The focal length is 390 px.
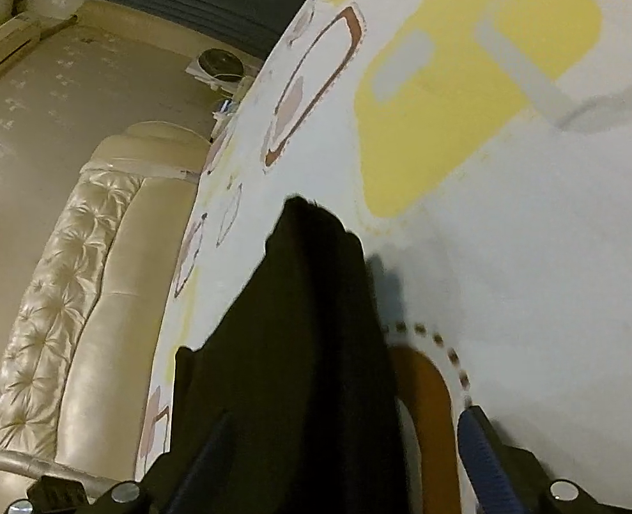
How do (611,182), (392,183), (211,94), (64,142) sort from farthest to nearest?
(211,94), (64,142), (392,183), (611,182)

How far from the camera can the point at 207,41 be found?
2707 mm

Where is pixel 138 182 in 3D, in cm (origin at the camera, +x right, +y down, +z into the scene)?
(-76.2, -33.8, 156.5)

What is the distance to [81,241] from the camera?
1.349 metres

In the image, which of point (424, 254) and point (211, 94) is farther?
point (211, 94)

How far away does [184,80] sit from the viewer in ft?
8.550

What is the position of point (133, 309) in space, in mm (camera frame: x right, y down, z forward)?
(-617, 159, 1218)

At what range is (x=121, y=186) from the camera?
154.2 centimetres

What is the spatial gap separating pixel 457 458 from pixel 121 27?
3.602m

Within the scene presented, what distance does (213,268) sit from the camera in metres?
0.676

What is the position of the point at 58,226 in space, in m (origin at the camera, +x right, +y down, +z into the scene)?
(-1.070, -0.163, 1.386)

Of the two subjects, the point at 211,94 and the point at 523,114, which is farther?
the point at 211,94

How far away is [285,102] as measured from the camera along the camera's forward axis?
624 mm

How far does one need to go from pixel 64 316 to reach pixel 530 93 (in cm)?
141.6

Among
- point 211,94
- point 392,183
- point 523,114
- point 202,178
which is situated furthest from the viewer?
point 211,94

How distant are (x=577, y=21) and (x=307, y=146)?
0.307m

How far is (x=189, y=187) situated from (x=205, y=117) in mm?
1052

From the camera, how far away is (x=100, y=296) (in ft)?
4.016

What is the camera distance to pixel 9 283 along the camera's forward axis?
131.6 centimetres

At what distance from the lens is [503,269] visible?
12.9cm

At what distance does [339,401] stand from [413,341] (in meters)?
0.040

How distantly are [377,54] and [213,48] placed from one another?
268.6cm

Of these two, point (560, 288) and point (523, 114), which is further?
point (523, 114)
